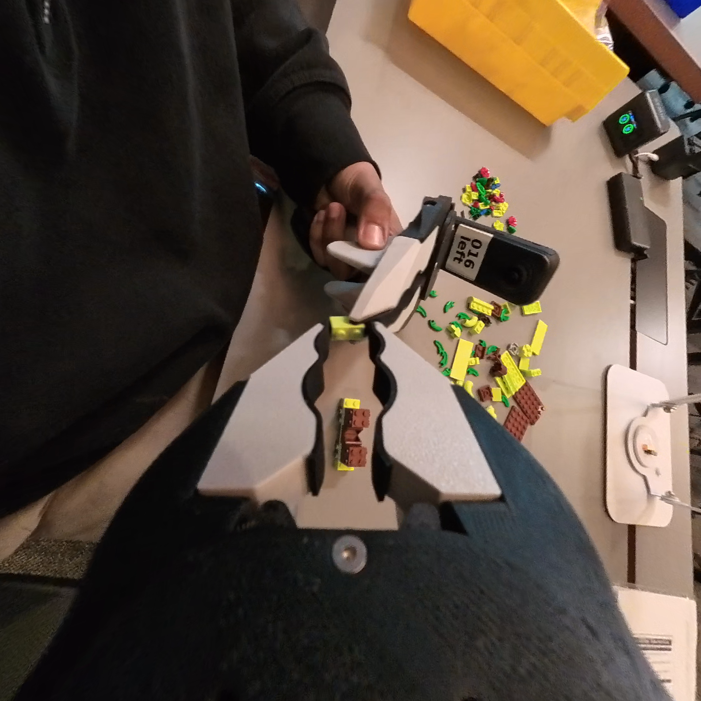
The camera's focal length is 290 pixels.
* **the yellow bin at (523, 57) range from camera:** 380 millimeters.
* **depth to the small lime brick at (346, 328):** 141 millimeters.
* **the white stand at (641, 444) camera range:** 437 millimeters.
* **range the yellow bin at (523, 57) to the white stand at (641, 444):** 562 millimeters.
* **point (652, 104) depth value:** 478 millimeters.
